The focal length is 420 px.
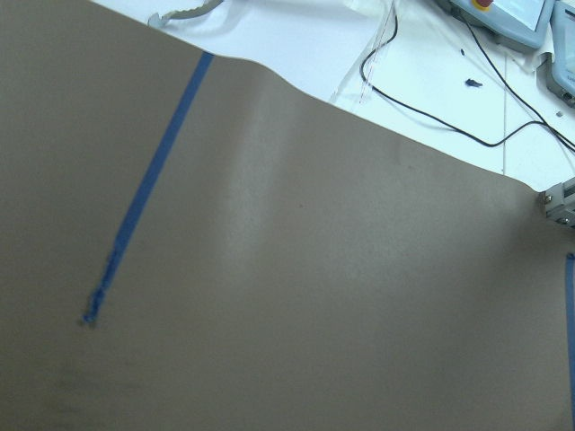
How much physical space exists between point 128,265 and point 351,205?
176 mm

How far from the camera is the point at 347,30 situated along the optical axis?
562mm

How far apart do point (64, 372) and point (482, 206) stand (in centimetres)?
35.1

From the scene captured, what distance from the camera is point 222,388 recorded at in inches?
10.27

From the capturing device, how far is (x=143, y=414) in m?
0.243

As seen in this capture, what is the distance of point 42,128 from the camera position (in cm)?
29.1

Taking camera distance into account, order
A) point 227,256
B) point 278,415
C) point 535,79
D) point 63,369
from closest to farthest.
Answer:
point 63,369 < point 278,415 < point 227,256 < point 535,79

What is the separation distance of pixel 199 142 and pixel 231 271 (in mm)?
105

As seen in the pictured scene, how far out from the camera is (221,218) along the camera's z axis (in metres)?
0.304

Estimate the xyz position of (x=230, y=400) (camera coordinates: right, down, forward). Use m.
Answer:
(-0.036, 0.113, 0.260)

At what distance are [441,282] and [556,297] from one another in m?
0.116

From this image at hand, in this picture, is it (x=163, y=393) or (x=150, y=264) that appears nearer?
(x=163, y=393)

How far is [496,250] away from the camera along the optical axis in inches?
14.39

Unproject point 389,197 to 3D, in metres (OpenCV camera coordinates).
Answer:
(0.086, -0.018, 0.355)

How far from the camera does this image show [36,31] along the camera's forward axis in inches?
12.52

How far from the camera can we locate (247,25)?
0.512 metres

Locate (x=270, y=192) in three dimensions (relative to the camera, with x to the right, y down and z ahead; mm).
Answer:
(-13, -20, 324)

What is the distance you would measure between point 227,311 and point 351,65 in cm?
38.6

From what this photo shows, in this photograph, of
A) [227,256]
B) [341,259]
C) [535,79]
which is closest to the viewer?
[227,256]

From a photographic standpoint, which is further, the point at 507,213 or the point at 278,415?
the point at 507,213

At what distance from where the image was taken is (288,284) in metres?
0.299

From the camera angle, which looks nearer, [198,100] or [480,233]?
[198,100]

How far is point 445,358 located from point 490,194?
0.165m
